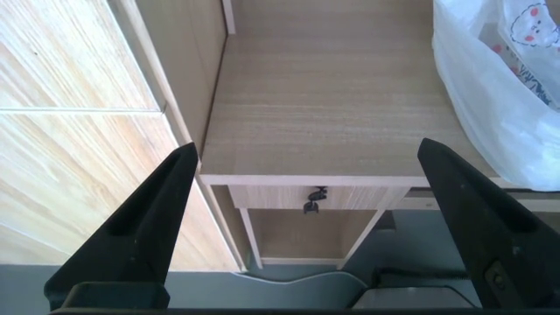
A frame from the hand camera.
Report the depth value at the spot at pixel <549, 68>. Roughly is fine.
420 mm.
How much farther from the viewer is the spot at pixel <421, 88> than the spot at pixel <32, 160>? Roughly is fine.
107 mm.
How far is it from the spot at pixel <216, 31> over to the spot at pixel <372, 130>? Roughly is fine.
310 mm.
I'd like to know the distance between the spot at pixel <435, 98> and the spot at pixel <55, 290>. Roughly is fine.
538 mm.
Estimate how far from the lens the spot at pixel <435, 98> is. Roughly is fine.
479 mm.
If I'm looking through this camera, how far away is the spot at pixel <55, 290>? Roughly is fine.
67 mm.
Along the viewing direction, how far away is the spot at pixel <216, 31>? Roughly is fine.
487 mm.
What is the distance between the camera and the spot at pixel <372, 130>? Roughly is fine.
436 mm.
